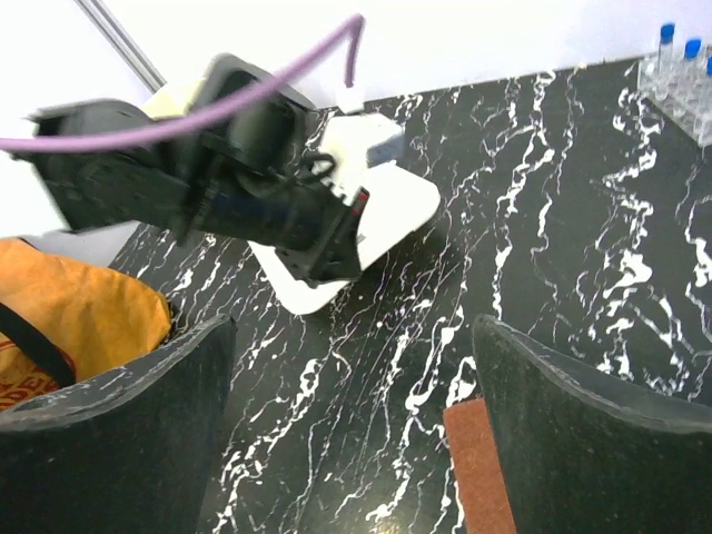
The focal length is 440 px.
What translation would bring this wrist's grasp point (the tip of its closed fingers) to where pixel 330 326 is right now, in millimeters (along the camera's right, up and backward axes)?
(-33, -46, -370)

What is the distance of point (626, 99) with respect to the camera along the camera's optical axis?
544mm

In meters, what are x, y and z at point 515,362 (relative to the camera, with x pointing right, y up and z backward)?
(0.039, -0.023, -0.110)

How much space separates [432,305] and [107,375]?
0.409 meters

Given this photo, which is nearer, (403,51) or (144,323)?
(144,323)

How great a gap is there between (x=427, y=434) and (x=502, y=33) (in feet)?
1.827

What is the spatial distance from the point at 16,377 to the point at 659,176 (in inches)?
28.66

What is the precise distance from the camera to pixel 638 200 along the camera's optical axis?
1.490ft

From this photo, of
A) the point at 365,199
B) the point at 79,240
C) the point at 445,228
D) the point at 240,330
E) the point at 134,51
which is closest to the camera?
the point at 365,199

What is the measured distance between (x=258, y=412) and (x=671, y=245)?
1.497 ft

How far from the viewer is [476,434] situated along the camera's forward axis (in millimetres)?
371

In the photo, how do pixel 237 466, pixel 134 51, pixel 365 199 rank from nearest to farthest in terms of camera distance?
pixel 365 199 → pixel 237 466 → pixel 134 51

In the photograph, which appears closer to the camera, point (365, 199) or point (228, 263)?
point (365, 199)

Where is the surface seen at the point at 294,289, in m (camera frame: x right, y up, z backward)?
(-0.075, -0.020, -0.498)

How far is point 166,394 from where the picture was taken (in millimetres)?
96

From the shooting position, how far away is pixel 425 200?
49.1 cm

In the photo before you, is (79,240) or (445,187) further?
(79,240)

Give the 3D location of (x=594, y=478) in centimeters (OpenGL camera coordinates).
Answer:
(4.0, -3.6, -7.4)

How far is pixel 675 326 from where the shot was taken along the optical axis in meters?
0.368

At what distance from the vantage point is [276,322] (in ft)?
1.832

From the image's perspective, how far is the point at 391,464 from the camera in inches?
15.60

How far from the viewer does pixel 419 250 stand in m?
0.534

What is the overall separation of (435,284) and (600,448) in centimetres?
42.5

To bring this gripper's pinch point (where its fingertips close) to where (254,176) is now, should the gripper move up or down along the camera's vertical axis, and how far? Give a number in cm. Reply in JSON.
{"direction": "up", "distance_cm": 8.7}

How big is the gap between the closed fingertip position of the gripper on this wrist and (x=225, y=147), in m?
0.183

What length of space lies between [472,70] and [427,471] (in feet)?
1.933

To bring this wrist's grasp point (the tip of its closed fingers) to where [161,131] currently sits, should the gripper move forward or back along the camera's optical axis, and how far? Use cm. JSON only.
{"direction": "forward", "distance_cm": 9.8}
